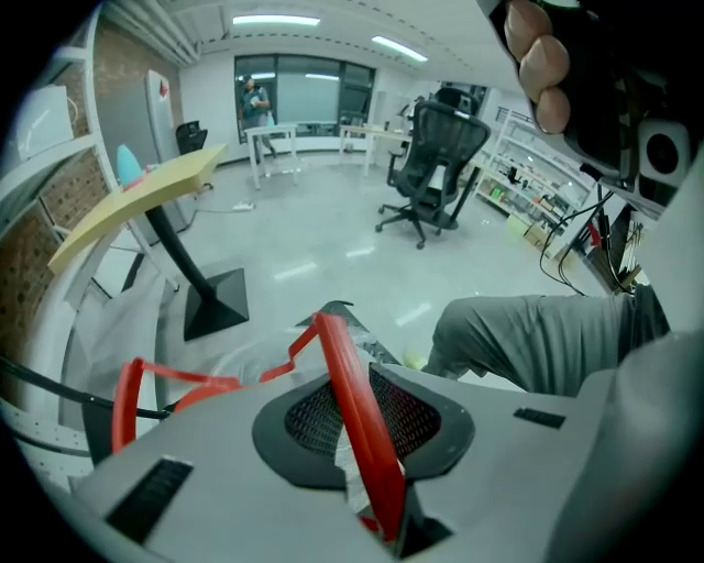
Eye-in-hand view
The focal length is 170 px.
Where along the depth axis is the spot at pixel <421, 328>, counting from the camera (inches)? Roughly is fine. -> 36 inches
What's the distance to the spot at pixel <344, 213> from the camera position (inches)? Roughly is fine. -> 63 inches
What's the depth to the spot at pixel <331, 153> (inches)? Roughly is fine. -> 145 inches
the spot at pixel <496, 225> vs the spot at pixel <238, 305>, which is further away -> The spot at pixel <496, 225>
Please report the distance between the lens and the spot at pixel <253, 258>. (in inches) Roughly is fine. -> 43 inches
